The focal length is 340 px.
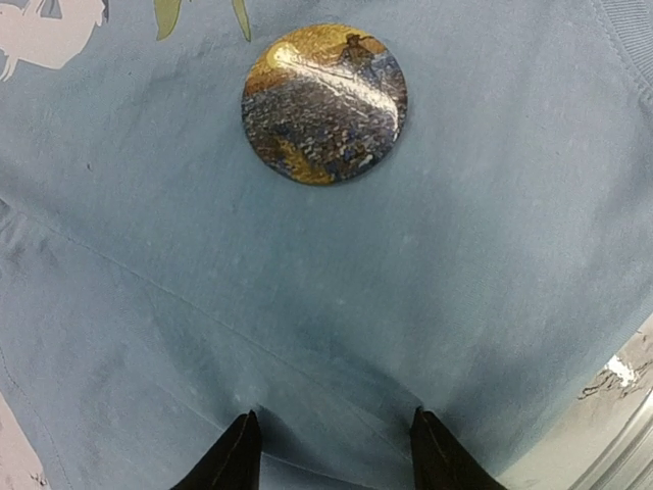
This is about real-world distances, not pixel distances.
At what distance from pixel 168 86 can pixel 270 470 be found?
0.126m

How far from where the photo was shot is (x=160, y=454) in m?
0.104

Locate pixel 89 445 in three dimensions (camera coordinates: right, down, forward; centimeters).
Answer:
(-11.0, 8.7, 11.1)

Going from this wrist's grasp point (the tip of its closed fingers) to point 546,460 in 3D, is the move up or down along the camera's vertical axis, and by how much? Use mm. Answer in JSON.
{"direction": "down", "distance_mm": 23}

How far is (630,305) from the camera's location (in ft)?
0.253

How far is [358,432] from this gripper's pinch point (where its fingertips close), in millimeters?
7

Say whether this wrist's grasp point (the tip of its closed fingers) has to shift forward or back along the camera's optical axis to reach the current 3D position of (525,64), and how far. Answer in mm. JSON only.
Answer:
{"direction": "back", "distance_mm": 17}

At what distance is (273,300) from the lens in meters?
0.090

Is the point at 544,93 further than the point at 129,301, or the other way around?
the point at 129,301

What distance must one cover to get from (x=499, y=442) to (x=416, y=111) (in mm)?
101

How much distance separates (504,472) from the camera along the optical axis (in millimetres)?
95

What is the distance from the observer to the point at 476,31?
78mm

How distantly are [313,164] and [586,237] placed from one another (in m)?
0.078

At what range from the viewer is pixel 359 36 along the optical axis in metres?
0.080

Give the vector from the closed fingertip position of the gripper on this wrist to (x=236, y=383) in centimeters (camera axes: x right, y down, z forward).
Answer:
(-2.9, -1.5, 0.1)

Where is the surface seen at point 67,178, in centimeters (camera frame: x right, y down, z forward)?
(-9.4, -2.6, 9.6)

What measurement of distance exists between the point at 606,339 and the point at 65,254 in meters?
0.185

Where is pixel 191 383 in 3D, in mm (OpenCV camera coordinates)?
(-44, 41, 96)

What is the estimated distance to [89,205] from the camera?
0.096m

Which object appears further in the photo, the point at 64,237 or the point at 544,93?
the point at 64,237

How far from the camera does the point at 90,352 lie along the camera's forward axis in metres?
0.103

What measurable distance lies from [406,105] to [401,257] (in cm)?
3.9

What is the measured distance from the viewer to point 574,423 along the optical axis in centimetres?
9.0

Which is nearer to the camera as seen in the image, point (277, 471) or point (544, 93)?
point (544, 93)
